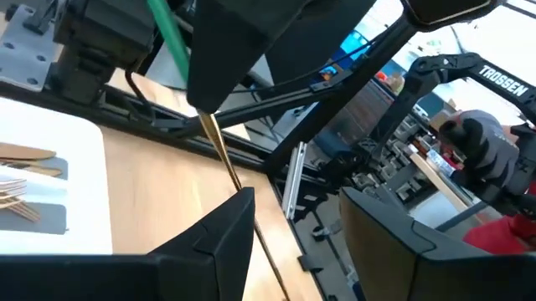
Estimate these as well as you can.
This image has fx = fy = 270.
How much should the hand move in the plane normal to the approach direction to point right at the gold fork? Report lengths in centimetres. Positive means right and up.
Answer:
[-21.5, -6.1]
